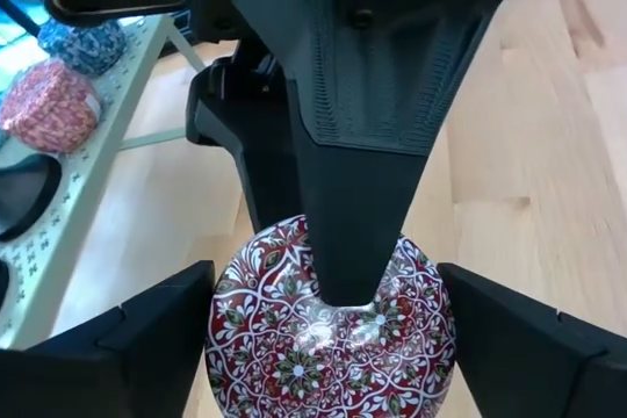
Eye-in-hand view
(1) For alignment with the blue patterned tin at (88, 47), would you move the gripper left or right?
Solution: left
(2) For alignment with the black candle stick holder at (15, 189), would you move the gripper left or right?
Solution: left
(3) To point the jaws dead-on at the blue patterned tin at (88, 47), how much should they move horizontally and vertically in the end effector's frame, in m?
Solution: 0.164 m to the left, 0.077 m up
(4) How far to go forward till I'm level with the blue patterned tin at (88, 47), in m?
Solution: 0.213 m
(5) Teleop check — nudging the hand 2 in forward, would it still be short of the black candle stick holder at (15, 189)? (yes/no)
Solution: yes
